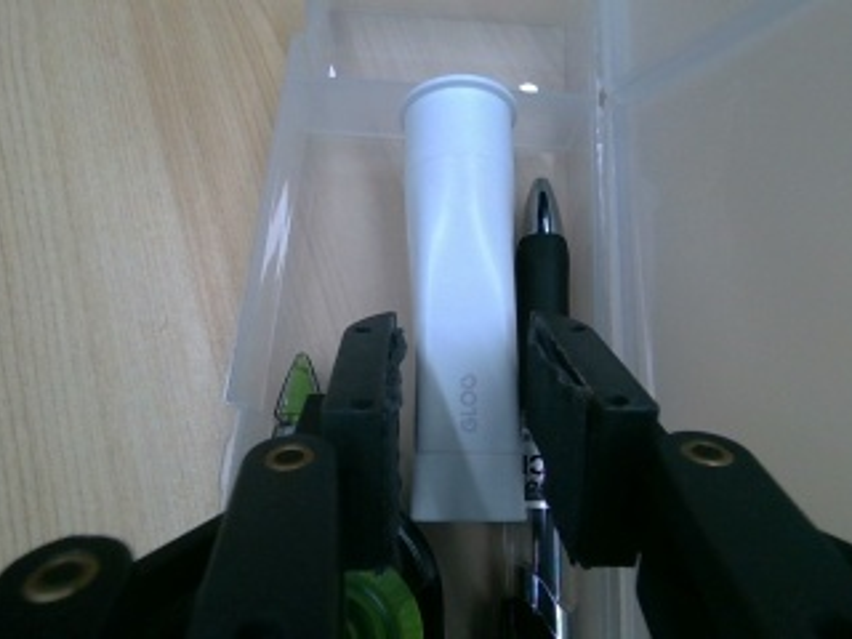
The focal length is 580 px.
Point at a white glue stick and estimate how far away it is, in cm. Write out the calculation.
Position in the image: (461, 267)
Edge pixels: (458, 75), (468, 520)
Apparent size = √((468 − 458)² + (520 − 75)²) = 445 px
Real size ≈ 7.0 cm
Distance from the camera = focal length × real size / apparent size = 580 × 7.0 / 445 = 9.1 cm
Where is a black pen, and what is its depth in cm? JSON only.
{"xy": [544, 259], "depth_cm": 10.4}
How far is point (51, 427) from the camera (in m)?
0.123
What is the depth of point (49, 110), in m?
0.149
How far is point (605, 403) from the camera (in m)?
0.070
